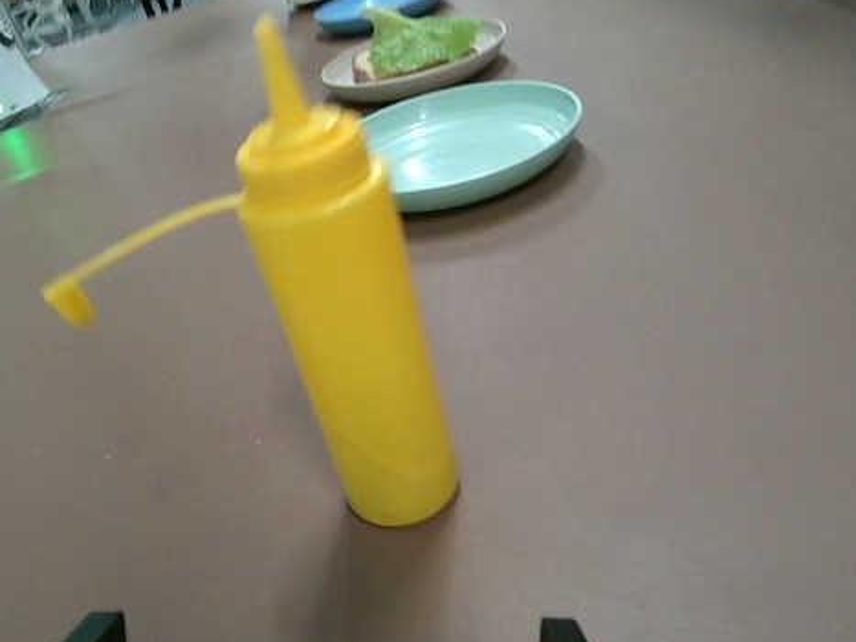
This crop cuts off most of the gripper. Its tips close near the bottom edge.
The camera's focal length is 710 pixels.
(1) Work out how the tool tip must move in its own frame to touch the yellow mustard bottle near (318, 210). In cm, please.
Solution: left: 0.7 cm, up: 10.0 cm, forward: 4.4 cm
